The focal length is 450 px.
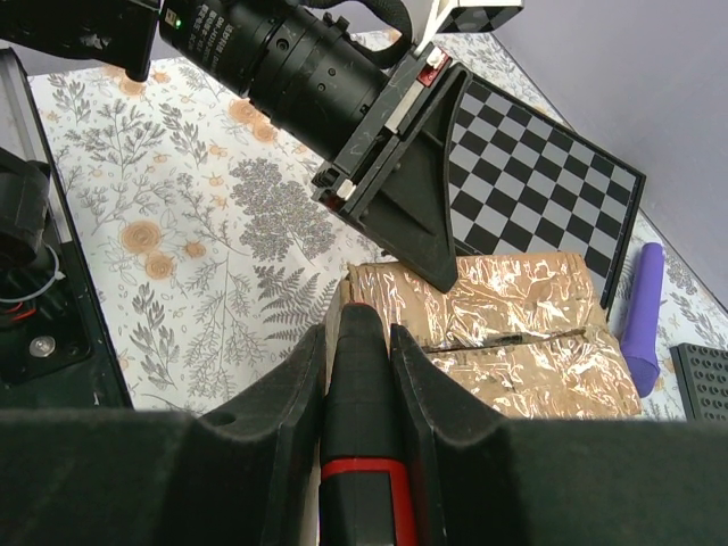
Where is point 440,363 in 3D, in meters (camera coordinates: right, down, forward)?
(0.041, 0.046, 0.243)

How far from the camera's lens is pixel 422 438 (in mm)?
69

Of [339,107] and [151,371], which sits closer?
[339,107]

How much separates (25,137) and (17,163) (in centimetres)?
20.7

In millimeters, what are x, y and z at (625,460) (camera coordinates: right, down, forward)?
(19, 13, 32)

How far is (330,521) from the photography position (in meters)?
0.080

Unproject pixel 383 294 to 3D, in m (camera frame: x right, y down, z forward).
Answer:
(0.011, 0.009, 0.248)

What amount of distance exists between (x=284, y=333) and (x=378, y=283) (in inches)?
8.84

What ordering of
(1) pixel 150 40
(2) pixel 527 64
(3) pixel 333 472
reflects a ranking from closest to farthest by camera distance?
(3) pixel 333 472 < (1) pixel 150 40 < (2) pixel 527 64

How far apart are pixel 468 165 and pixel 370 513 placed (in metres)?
0.560

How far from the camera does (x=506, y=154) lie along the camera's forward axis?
616 millimetres

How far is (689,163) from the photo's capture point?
1.998 ft

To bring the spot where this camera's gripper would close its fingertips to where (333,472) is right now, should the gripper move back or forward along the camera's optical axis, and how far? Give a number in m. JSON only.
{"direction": "back", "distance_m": 0.063}

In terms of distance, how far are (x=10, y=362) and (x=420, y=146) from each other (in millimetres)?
389

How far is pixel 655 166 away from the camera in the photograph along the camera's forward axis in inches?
25.57

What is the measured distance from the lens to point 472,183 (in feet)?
1.886

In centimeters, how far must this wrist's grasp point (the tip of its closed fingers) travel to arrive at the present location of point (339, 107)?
12.9

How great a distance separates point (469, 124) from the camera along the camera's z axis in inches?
24.71

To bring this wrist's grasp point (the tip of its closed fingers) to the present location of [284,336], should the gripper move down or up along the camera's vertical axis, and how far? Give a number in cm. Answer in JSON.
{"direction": "down", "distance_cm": 3.9}

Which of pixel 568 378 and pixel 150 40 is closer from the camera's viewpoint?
pixel 150 40

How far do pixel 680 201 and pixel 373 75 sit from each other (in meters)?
0.607

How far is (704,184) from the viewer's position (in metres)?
0.603

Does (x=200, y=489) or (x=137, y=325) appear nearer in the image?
(x=200, y=489)

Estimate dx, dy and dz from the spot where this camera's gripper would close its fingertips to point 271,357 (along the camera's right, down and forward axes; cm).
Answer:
(-9.0, 5.9, 28.7)

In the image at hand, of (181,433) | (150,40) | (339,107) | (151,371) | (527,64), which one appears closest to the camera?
(181,433)

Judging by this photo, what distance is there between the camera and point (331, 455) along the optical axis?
3.54 inches

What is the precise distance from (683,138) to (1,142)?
33.11 inches
